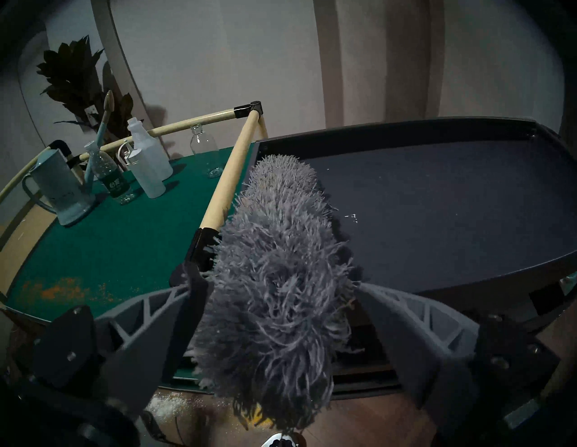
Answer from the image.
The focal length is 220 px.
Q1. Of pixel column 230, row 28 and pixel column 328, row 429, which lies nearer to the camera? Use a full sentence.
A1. Between pixel column 230, row 28 and pixel column 328, row 429, the one closer to the camera is pixel column 328, row 429.

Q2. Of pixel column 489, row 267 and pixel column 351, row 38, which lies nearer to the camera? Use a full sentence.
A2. Between pixel column 489, row 267 and pixel column 351, row 38, the one closer to the camera is pixel column 489, row 267.

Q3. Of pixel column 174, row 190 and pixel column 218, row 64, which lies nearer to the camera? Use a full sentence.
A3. Between pixel column 174, row 190 and pixel column 218, row 64, the one closer to the camera is pixel column 174, row 190.

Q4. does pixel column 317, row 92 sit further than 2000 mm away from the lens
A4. No

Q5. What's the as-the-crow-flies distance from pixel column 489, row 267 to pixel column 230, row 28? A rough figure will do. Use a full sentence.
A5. The direct distance between pixel column 489, row 267 and pixel column 230, row 28 works out to 1546 mm.

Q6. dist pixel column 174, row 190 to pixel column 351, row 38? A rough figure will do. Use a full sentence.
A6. Between pixel column 174, row 190 and pixel column 351, row 38, the distance is 1502 mm.

